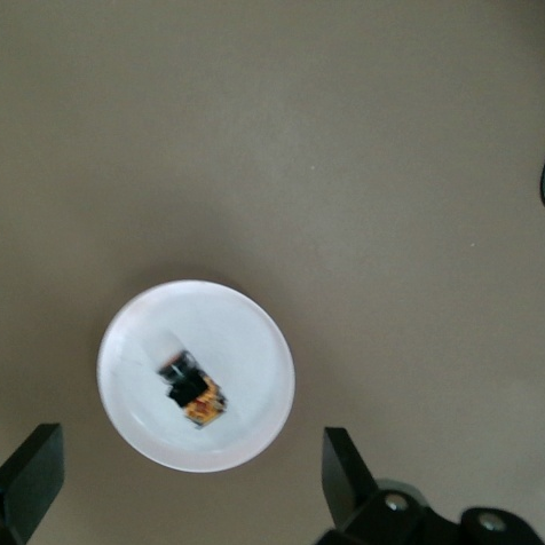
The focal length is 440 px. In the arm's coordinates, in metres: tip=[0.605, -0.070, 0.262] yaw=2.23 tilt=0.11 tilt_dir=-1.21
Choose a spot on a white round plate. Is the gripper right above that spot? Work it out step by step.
White round plate: at (237, 344)
Spot straight below the gripper: (241, 317)
Offset right in the image ~ -0.004 m
Offset up in the image ~ -0.026 m
Image right, in the arm's axes = (cos(yaw), sin(yaw)) = (cos(2.23), sin(2.23)) = (-0.612, 0.790)
Image up, in the arm's axes = (-sin(yaw), cos(yaw)) = (-0.790, -0.612)
Move = offset right * image right + offset up * image up = -0.004 * (-0.612, 0.790) + (-0.026) * (-0.790, -0.612) = (0.023, 0.013) m
Target = tip + move = (0.605, -0.070) + (0.023, 0.013) = (0.628, -0.057) m
Distance to move = sqrt(0.023**2 + 0.013**2) = 0.026 m
Lined up (within 0.02 m)? 0.026 >= 0.02, so no
